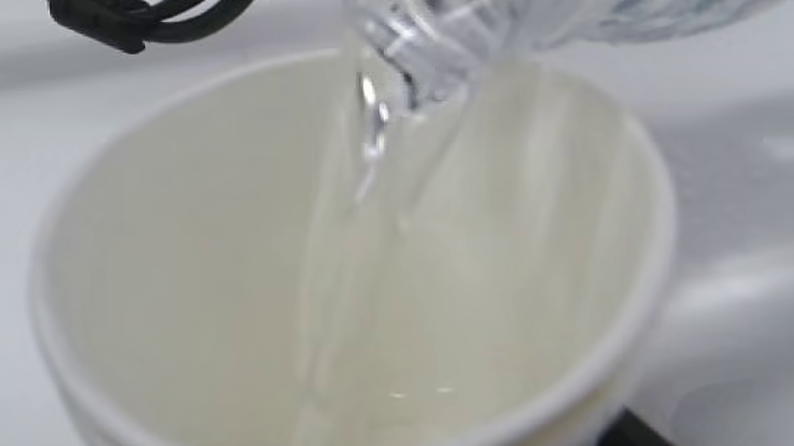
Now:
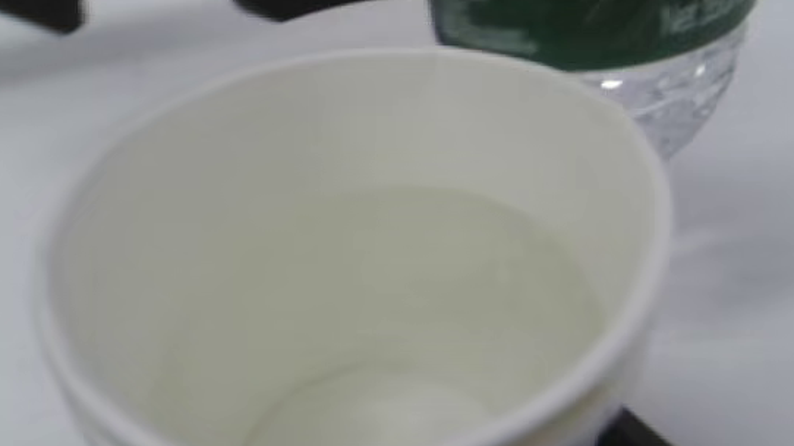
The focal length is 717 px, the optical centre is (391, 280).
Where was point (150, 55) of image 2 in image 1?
[262, 45]
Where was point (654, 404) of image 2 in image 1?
out of view
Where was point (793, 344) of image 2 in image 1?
out of view
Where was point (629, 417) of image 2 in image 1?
on the gripper
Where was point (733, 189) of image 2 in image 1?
out of view
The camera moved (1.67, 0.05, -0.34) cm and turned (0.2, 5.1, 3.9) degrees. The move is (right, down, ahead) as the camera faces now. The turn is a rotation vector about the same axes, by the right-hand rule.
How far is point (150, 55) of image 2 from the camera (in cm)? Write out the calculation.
In image 1: (262, 45)
Lens distortion: small
With the camera's turn undone = (262, 45) rotated by (-0.2, -5.1, -3.9) degrees = (179, 54)
Parallax in x = 179 − 150 = 29 px
Pixels from centre = 179 − 391 = -212 px
Depth = (focal length × move right − pixels from centre × move ahead) ÷ parallax = (717 × 1.67 − (-212) × (-0.34)) ÷ 29 = (1197.39 − 72.08) ÷ 29 = 1125.31 ÷ 29 = 38.8 cm
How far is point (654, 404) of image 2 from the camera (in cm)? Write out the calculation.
In image 1: out of view, so can't triangulate
Depth ≈ 18.0 cm
